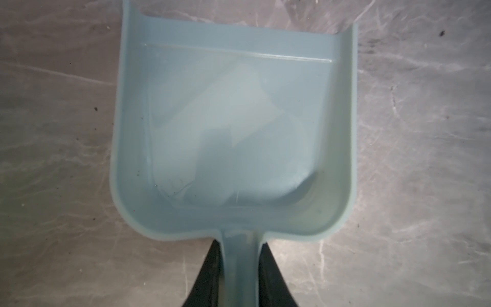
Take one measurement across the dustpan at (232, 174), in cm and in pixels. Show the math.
Real size ≈ 13.5 cm
Edges: (223, 294), (245, 26)
Size in the image = √((245 - 223)² + (294 - 26)²) = 269 px
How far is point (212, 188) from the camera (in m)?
0.105
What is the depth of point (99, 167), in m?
0.108
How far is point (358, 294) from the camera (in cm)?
12.1
